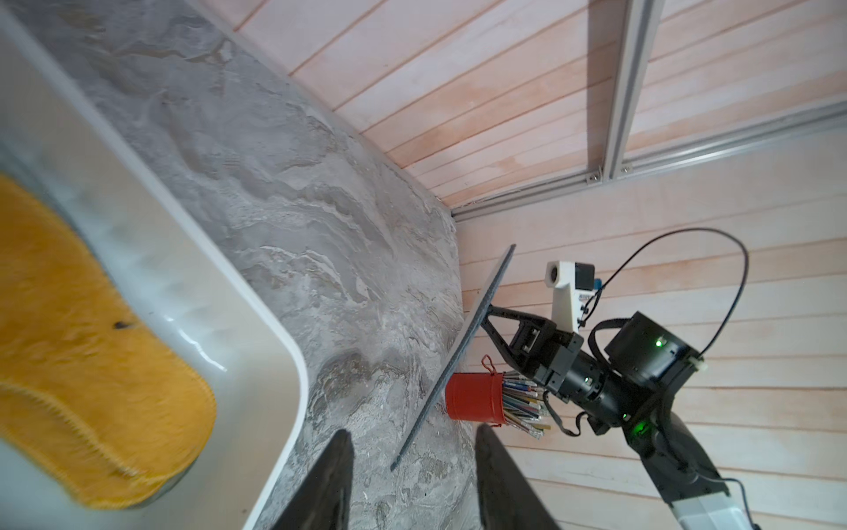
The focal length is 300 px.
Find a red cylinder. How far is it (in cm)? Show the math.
Pixel: (474, 391)
Edges: (445, 398), (502, 398)
Apparent size = 502 - 445 = 57 px
Physical size ≈ 11.2 cm
Depth = focal length * physical size / apparent size = 300 * 11.2 / 57 = 58.9 cm
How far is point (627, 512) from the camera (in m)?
0.617
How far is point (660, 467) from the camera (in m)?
0.301
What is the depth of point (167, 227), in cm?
17.4
